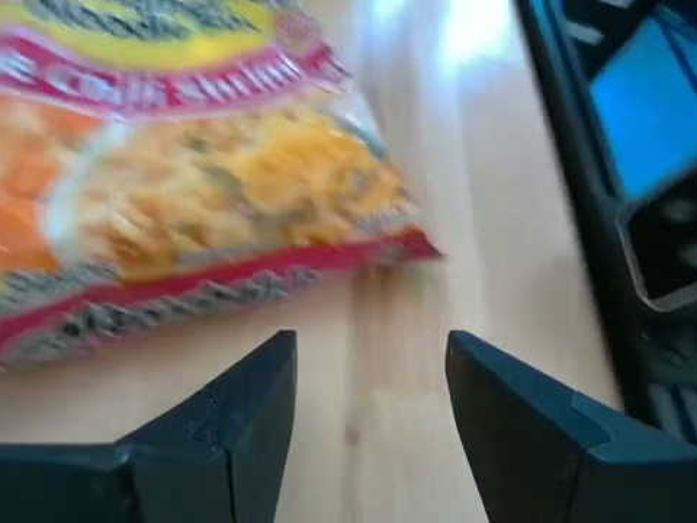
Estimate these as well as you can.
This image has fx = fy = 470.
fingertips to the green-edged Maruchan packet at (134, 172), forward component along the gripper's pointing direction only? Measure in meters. 0.026
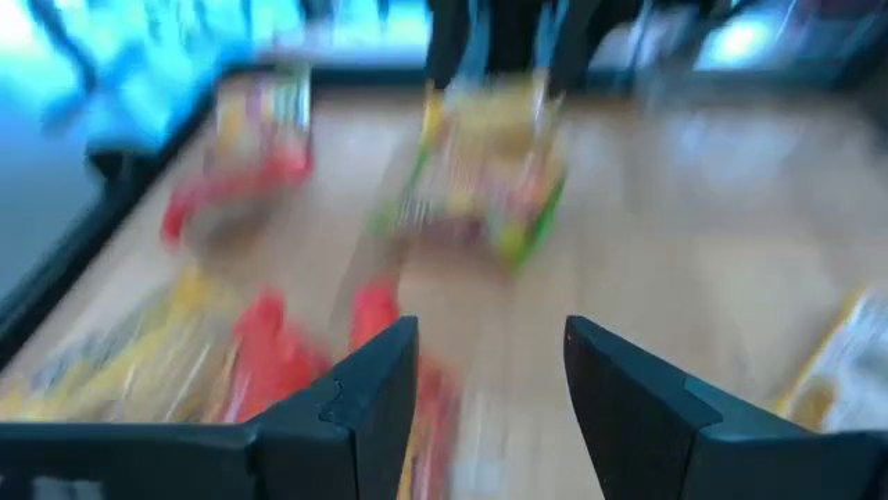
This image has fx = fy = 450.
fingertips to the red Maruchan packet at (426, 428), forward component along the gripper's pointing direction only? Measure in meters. 0.100
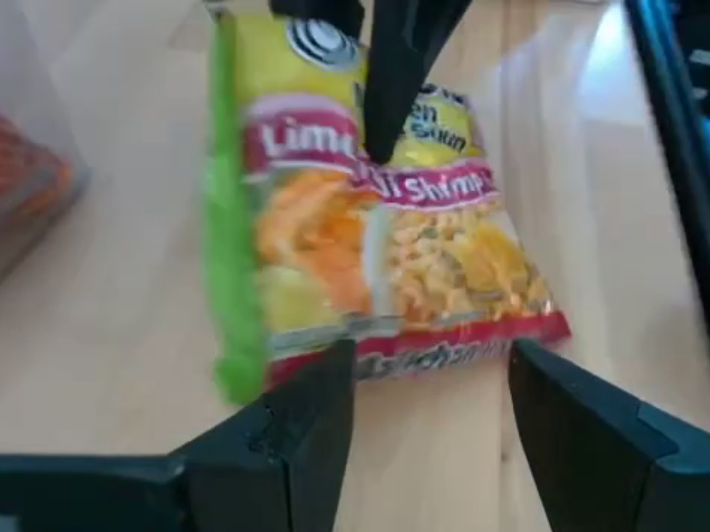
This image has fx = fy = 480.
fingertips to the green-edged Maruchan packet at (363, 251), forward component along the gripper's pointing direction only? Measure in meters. 0.034
